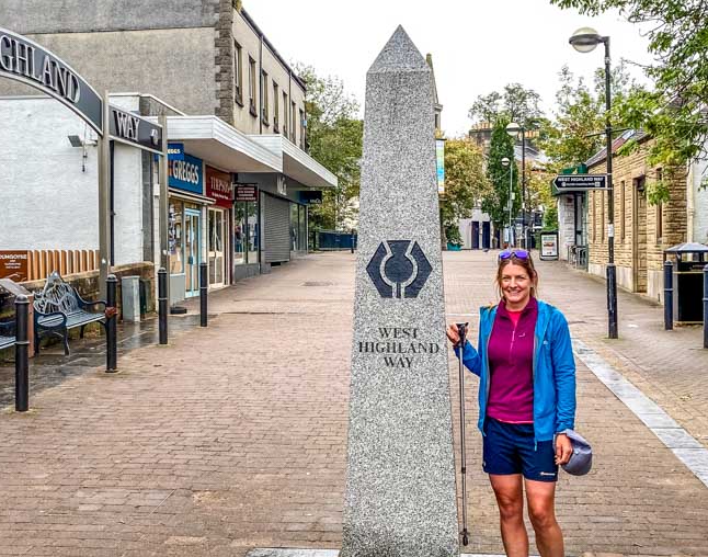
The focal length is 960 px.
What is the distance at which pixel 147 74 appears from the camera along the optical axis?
27.3 m

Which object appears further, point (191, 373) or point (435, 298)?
point (191, 373)

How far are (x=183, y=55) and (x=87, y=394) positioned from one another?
738 inches

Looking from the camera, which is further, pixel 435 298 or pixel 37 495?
pixel 37 495

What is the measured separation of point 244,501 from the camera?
6156 millimetres

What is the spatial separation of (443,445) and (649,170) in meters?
21.6

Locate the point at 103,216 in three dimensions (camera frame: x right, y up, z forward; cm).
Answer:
(-417, 103, 1595)

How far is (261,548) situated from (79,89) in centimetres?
1097

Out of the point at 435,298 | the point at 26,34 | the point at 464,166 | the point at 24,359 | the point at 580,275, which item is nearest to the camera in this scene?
the point at 435,298

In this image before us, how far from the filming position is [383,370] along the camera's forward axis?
4079mm

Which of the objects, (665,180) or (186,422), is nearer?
(186,422)

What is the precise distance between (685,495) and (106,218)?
11.8m

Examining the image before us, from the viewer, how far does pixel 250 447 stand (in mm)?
7675

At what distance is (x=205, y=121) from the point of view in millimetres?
21167

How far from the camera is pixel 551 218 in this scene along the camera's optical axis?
6628cm

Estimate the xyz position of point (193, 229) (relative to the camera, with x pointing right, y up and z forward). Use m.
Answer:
(-4.24, 1.29, 25.32)

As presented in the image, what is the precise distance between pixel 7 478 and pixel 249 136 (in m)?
19.3

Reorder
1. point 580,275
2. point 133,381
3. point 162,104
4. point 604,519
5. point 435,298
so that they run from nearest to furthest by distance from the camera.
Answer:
point 435,298, point 604,519, point 133,381, point 162,104, point 580,275

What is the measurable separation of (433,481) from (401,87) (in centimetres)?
170

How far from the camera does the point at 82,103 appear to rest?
1486 cm

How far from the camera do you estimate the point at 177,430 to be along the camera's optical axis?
8342mm

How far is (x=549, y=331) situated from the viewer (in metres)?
4.10

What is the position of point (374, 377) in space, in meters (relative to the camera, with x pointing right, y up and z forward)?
(0.09, -0.42, 4.08)
